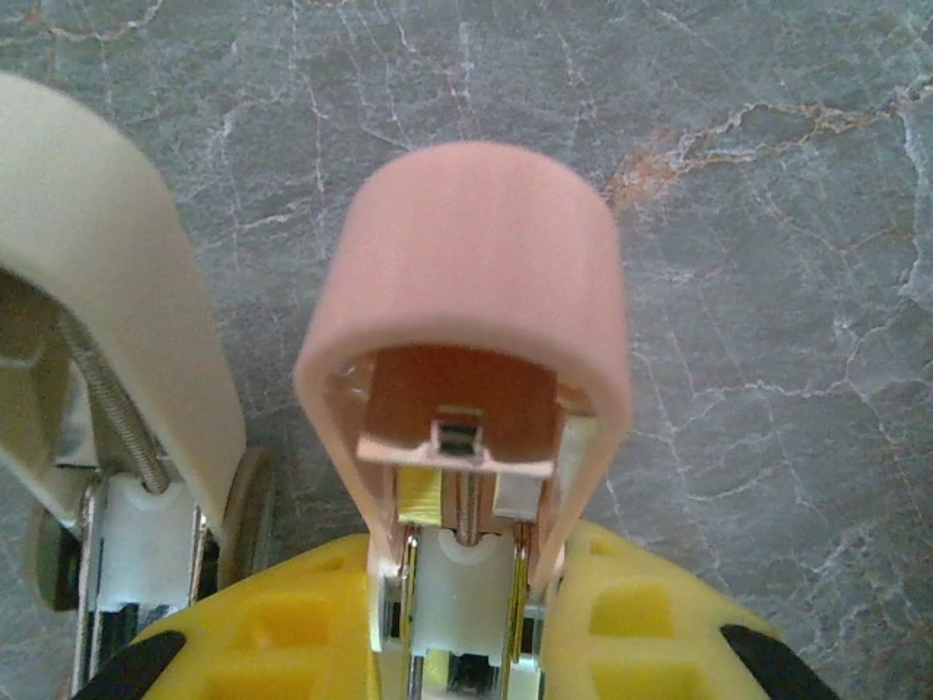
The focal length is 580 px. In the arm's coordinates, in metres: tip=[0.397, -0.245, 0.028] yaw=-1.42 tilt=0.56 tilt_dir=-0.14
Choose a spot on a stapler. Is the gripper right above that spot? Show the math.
Stapler: at (470, 277)
Going straight down, the gripper lands at: (466, 563)
Error right in the picture ≈ -0.008 m
Error up in the picture ≈ 0.037 m
Picture right, in the arm's axes = (cos(yaw), sin(yaw)) = (cos(-1.42), sin(-1.42)) = (0.150, -0.989)
Picture up, in the arm's axes = (-sin(yaw), cos(yaw)) = (0.989, 0.150)
Move = error right · picture right + error up · picture up = -0.008 · (0.150, -0.989) + 0.037 · (0.989, 0.150) = (0.035, 0.013) m
Target = tip + move = (0.397, -0.245) + (0.035, 0.013) = (0.432, -0.232) m
Length of the move = √(0.035² + 0.013²) = 0.037 m
Lined up (within 0.02 m)? 0.037 ≥ 0.02, so no
